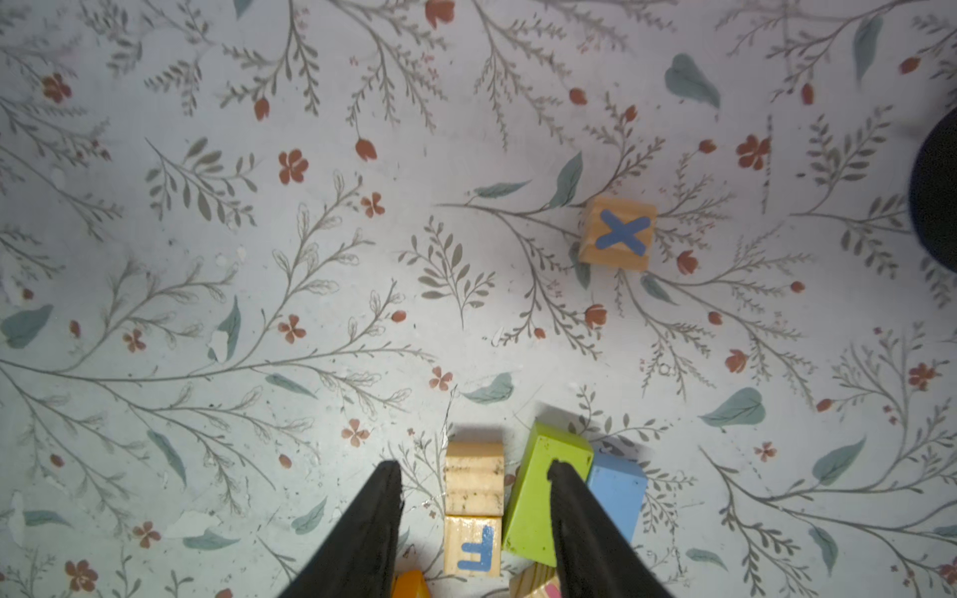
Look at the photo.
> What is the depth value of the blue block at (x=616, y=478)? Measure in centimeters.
16.8 centimeters
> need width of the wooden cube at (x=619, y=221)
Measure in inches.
1.3 inches
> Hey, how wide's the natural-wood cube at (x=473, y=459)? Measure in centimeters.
3.0 centimeters
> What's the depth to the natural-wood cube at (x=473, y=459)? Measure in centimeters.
17.0 centimeters
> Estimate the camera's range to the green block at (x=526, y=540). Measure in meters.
0.172 meters
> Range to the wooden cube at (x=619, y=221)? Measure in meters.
0.159 meters
